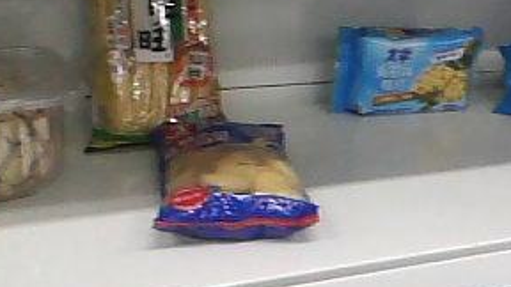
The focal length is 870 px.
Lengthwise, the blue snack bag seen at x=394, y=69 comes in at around 6 inches.
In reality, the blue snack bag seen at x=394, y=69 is 3 inches wide.
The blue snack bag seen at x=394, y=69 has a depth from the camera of 34 inches.
